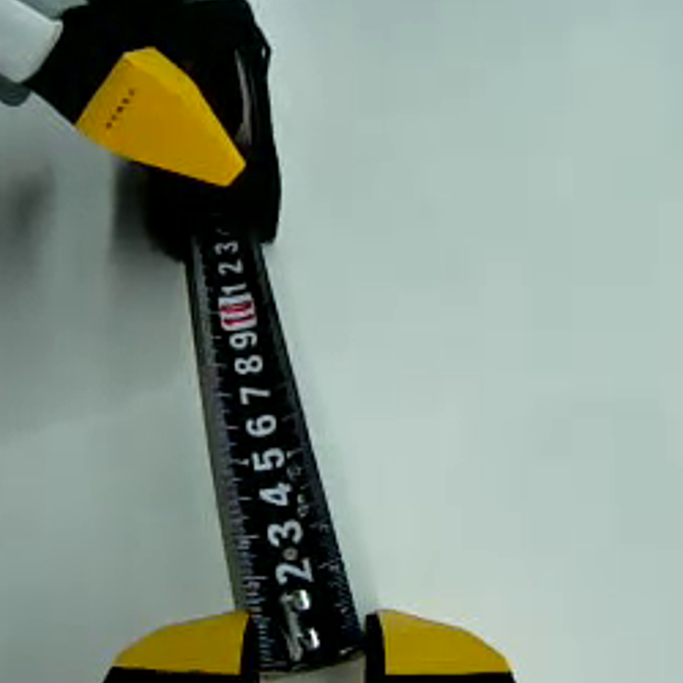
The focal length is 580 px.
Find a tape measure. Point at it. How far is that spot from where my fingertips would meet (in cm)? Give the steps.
Where the fingertips would meet: at (332, 592), depth ~ 12.5 cm
Tape measure: at (288, 572), depth ~ 11.4 cm
Ahead = object depth - fingertip depth = 11.4 - 12.5 = -1.1 cm
Right of the fingertips ~ -1.0 cm
Down from the fingertips ~ -1.0 cm
Distance = sqrt(ahead**2 + right**2 + down**2) = sqrt((-1.1)**2 + (-1.0)**2 + (-1.0)**2) = 1.8 cm
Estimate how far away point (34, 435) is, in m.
0.160
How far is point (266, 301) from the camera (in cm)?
17.3
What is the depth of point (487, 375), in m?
0.170
